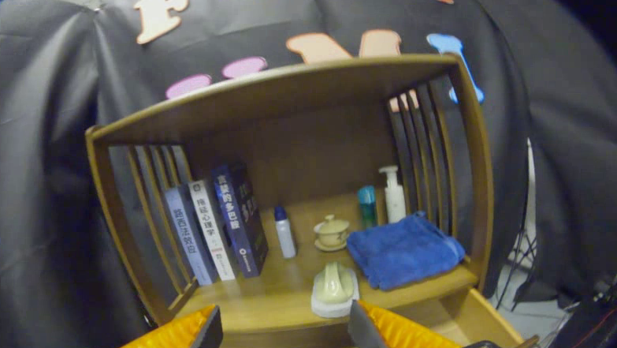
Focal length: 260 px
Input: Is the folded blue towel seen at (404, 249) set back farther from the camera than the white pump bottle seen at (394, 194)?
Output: No.
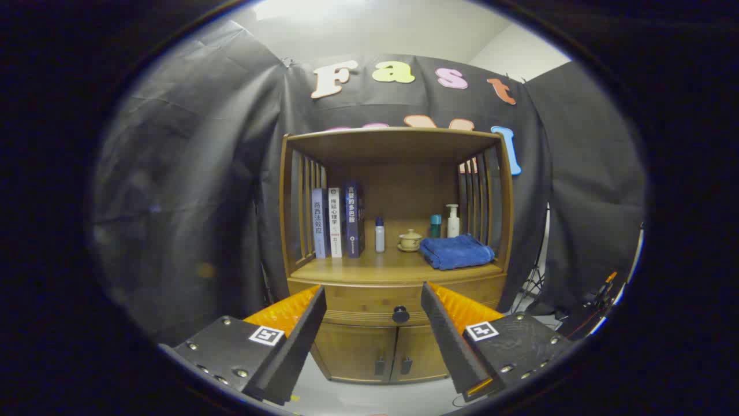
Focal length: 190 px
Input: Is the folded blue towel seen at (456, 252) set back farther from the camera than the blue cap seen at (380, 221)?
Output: No.
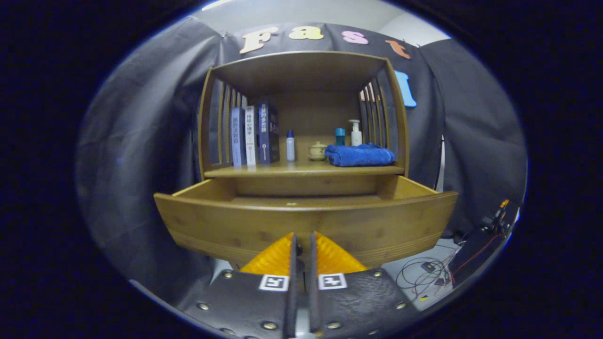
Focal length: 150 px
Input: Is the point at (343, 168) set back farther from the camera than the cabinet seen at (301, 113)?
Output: No.
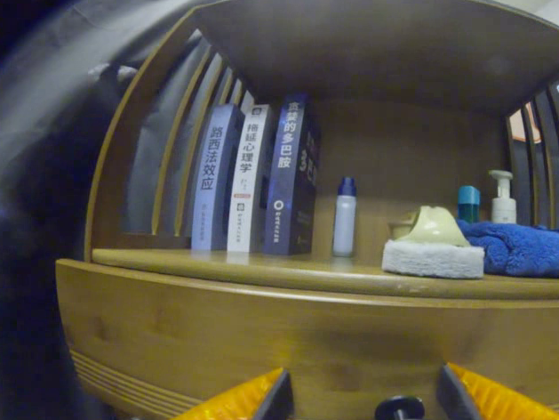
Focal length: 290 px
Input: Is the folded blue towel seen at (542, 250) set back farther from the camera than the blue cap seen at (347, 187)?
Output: No.
